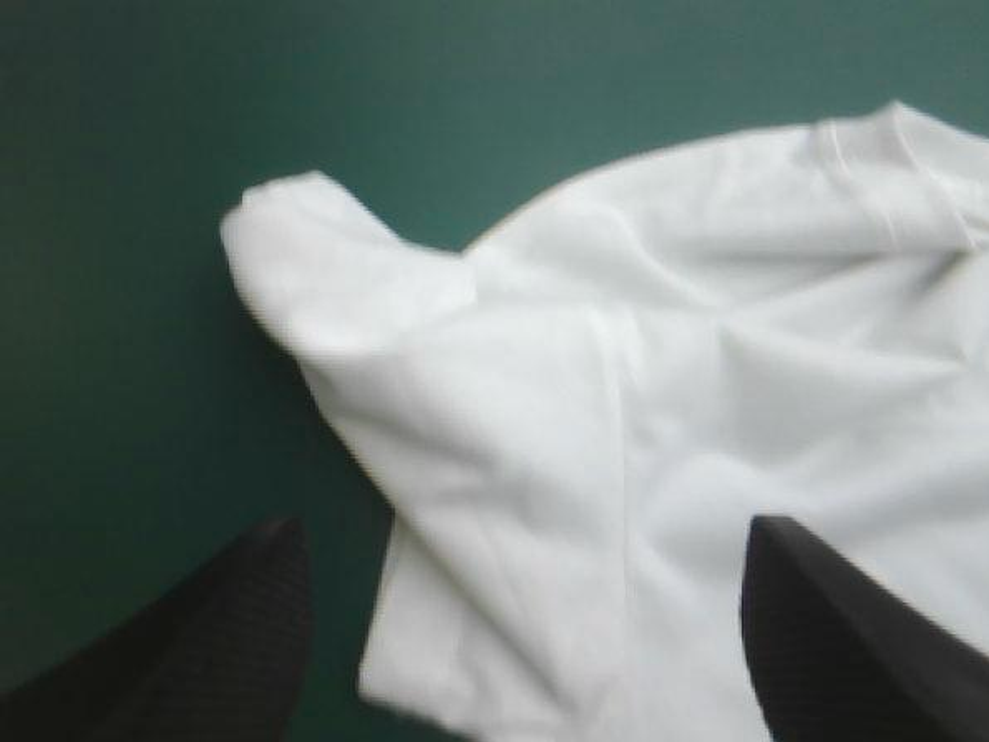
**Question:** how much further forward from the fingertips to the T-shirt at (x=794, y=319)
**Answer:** 15.4 centimeters.

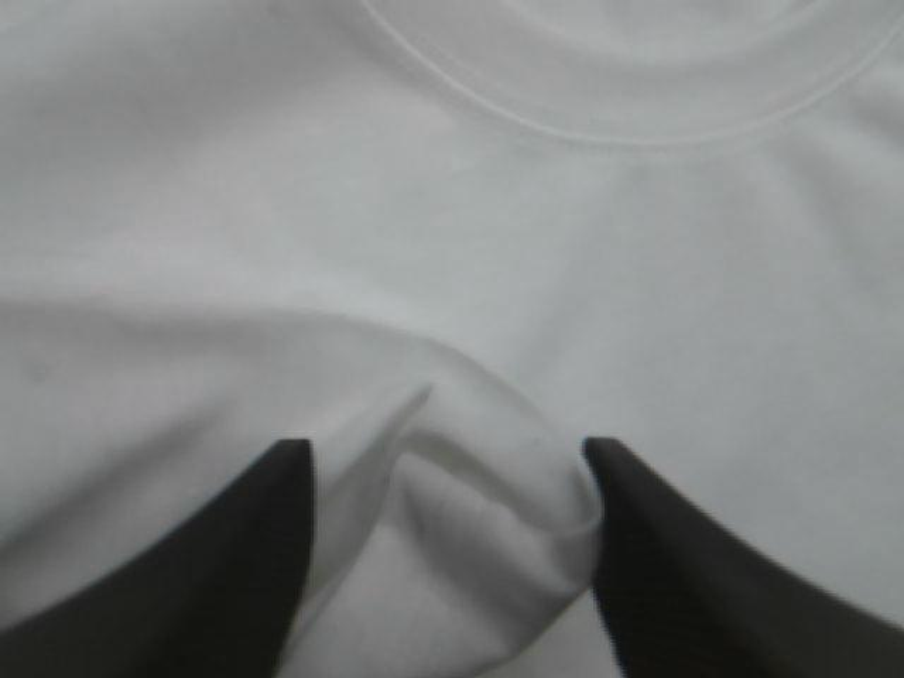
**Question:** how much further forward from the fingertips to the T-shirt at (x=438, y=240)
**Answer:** 4.7 centimeters.

